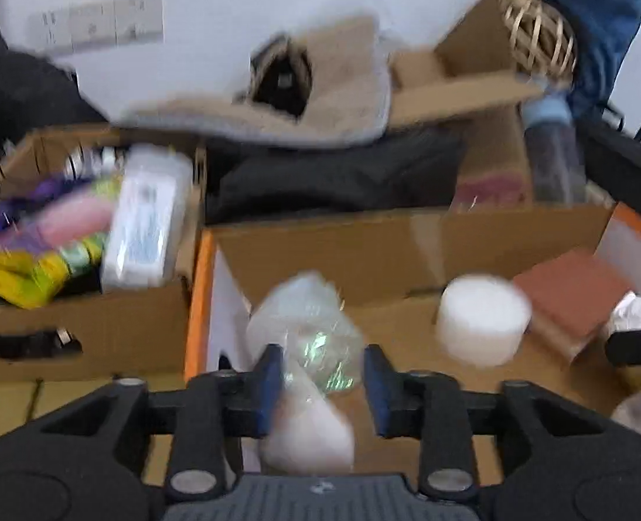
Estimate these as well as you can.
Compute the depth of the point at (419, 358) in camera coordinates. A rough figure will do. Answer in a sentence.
The point at (419, 358) sits 10 inches from the camera.
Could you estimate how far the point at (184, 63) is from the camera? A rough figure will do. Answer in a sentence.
In this image, the depth of the point at (184, 63) is roughly 27 inches.
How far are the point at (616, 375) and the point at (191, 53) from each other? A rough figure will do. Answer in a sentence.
The estimated distance from the point at (191, 53) to the point at (616, 375) is 30 inches.
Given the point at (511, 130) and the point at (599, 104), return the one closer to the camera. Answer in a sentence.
Comparing how far the point at (511, 130) and the point at (599, 104) are from the camera, the nearer is the point at (511, 130).
